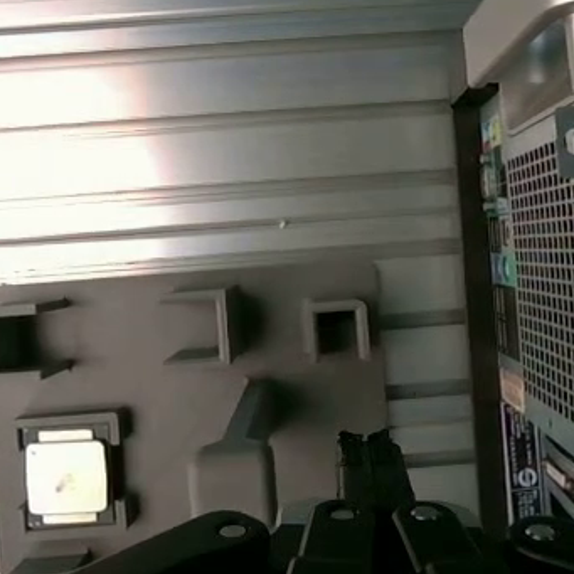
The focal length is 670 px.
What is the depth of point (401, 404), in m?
0.374
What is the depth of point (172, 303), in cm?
34.1
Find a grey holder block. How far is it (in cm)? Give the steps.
Location: (332, 324)
Edge pixels: (303, 330), (369, 330)
Size in pixels = 369 − 303 = 66 px
Real size ≈ 3.3 cm
Depth = focal length × real size / size in pixels = 670 × 3.3 / 66 = 33.5 cm
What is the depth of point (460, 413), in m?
0.374
